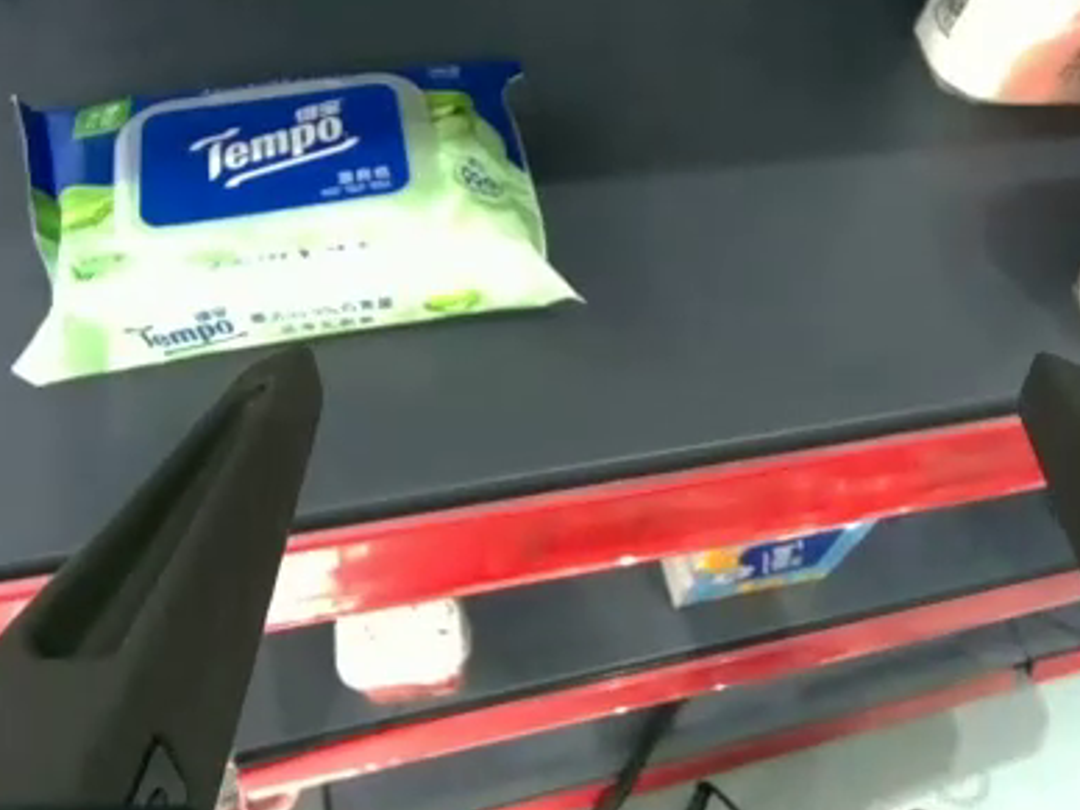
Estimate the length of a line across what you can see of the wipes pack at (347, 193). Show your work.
Physical span ≈ 17.8 cm
Opposite edges: (37, 242), (524, 166)
Span in pixels = √((524 - 37)² + (242 - 166)²) = 493 px
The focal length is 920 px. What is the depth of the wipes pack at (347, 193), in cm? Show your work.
Distance = focal length × physical span / span in pixels = 920 × 17.8 / 493 = 33.2 cm
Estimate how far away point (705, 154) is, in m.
0.409
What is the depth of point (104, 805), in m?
0.064
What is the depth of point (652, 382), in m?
0.351
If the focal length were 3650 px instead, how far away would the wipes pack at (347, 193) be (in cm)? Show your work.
Distance = focal length × physical span / span in pixels = 3650 × 17.8 / 493 = 131.8 cm
